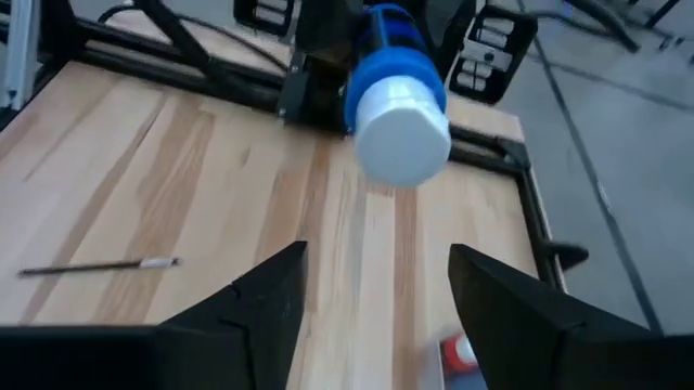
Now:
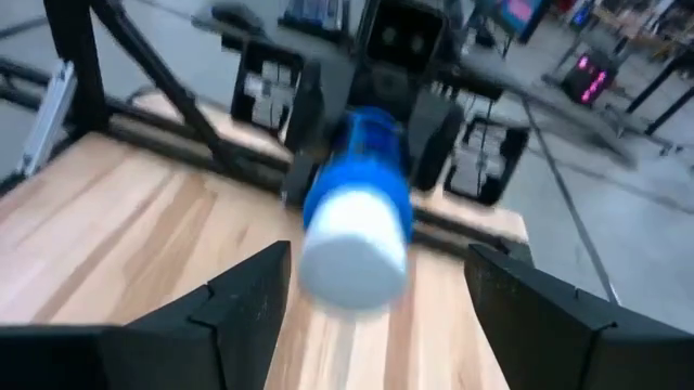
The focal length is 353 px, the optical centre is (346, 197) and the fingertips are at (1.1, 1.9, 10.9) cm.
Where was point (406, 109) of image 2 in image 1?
[418, 2]
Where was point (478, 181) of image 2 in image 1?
[484, 77]
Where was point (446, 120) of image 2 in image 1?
[460, 8]
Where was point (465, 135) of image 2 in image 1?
[474, 27]
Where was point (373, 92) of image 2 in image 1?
out of view
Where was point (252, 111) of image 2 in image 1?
[252, 10]
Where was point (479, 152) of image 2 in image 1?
[486, 44]
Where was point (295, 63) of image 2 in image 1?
out of view
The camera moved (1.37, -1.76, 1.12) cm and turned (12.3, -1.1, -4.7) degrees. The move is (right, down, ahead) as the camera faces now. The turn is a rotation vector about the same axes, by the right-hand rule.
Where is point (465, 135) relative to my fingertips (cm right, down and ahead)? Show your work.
Same point in image 1: (474, 27)
Lens distortion: small, but the shift is too small to rely on once the turn is undone
Estimated depth ≈ 21.7 cm
Right of the camera = (x - centre x) · depth / focal length = (465 - 346) · 21.7 / 353 = 7.3 cm
Down from the camera = (y - centre y) · depth / focal length = (135 - 197) · 21.7 / 353 = -3.8 cm
Offset = (right, down, depth) - fingertips = (7.3, -3.8, 21.7) - (1.1, 1.9, 10.9) = (6.2, -5.7, 10.8) cm
If I closed now, would that point be between the fingertips? no
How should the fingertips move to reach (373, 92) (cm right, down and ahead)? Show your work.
Same point in image 1: out of view, so can't triangulate
Estimated depth ≈ 21.4 cm
Right of the camera = (x - centre x) · depth / focal length = (373 - 346) · 21.4 / 353 = 1.6 cm
Down from the camera = (y - centre y) · depth / focal length = (92 - 197) · 21.4 / 353 = -6.4 cm
Offset = (right, down, depth) - fingertips = (1.6, -6.4, 21.4) - (1.1, 1.9, 10.9) = (0.5, -8.3, 10.5) cm
If I closed now, would that point be between the fingertips? no
